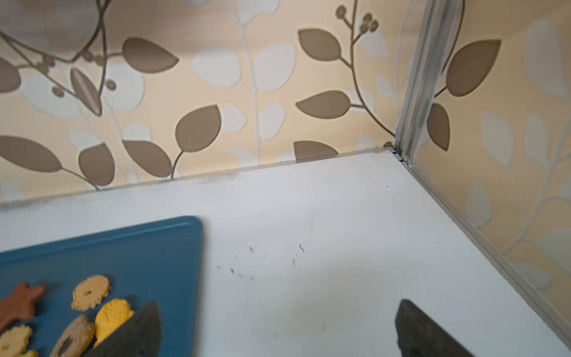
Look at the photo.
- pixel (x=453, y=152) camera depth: 41.3cm
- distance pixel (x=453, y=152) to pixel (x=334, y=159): 20.1cm
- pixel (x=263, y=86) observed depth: 42.8cm
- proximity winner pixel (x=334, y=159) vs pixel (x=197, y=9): Pixel (x=197, y=9)
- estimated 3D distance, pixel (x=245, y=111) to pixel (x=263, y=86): 5.5cm
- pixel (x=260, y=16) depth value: 37.1cm
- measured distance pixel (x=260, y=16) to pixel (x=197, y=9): 9.6cm
